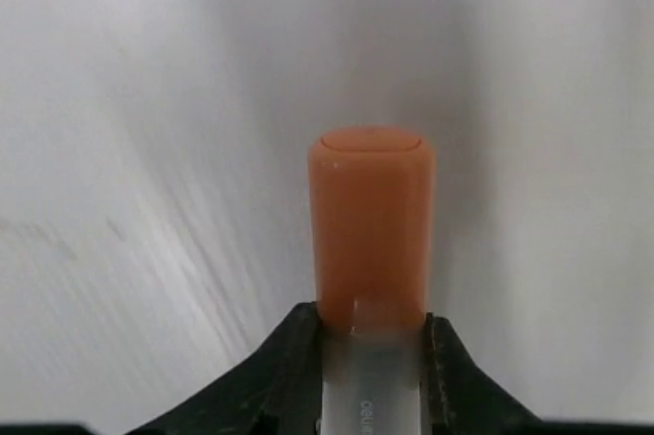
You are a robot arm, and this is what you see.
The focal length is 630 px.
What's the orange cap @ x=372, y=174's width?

Looks like 2.3 cm.

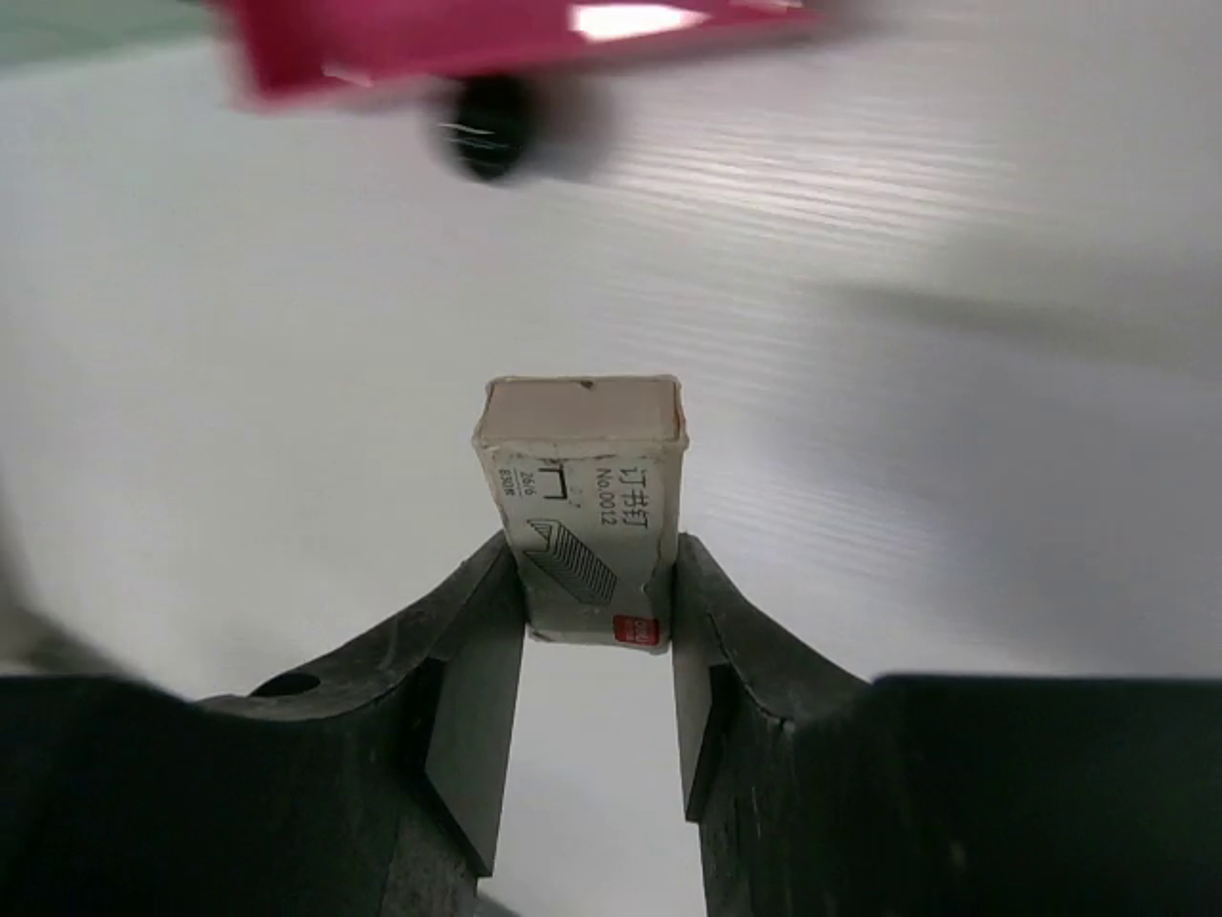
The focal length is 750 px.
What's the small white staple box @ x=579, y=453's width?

Looks like 2.9 cm.

